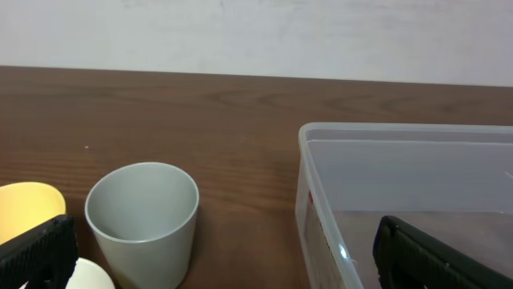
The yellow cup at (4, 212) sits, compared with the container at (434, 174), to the left in the photo.
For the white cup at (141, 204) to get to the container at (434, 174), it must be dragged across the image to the right.
